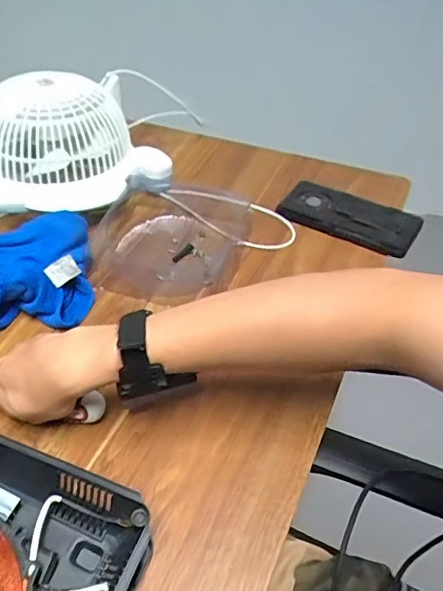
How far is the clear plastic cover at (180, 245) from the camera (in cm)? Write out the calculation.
Endpoints: (90, 235), (247, 235)
Actual size ≈ 19.7 cm
Size in pixels = 247 - 90 = 157 px
Focal length ≈ 520 px
Distance from the camera = focal length * actual size / size in pixels = 520 * 19.7 / 157 = 65.2 cm
